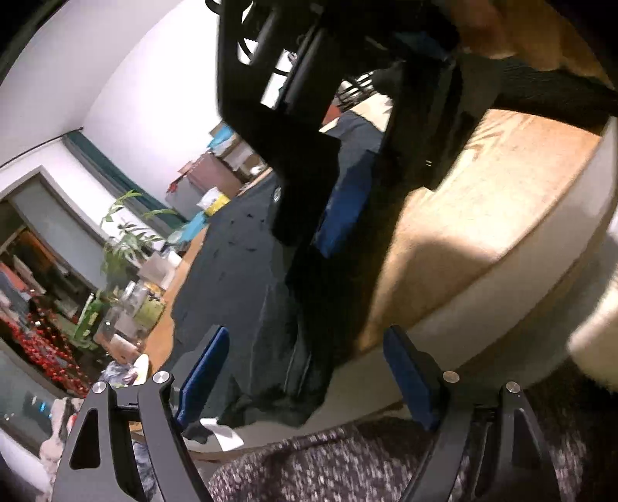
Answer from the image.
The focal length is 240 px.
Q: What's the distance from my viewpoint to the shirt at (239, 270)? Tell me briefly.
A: Around 0.389 m.
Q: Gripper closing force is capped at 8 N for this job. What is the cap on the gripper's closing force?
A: 8 N
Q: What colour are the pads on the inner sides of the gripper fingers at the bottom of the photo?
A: Dark blue
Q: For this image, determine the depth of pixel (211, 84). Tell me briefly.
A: About 2.226 m.
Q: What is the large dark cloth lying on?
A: A wooden tabletop
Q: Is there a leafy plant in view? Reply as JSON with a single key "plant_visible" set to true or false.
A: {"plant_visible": true}
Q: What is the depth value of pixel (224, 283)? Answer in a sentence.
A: It's 0.398 m away.
